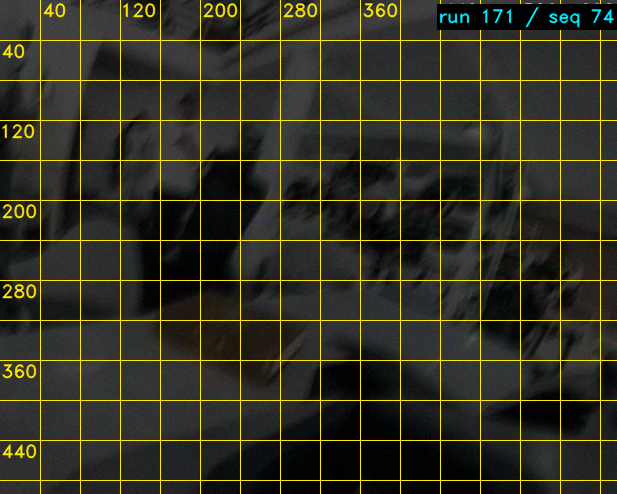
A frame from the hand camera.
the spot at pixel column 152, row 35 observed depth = 3.57 m
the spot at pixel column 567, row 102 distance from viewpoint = 2.01 m
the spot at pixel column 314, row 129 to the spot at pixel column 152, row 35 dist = 3.32 m
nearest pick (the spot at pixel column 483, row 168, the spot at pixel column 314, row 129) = the spot at pixel column 483, row 168
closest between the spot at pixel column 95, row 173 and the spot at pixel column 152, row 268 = the spot at pixel column 152, row 268
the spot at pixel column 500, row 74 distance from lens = 2.15 m
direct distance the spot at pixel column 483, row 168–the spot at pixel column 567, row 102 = 1.47 m
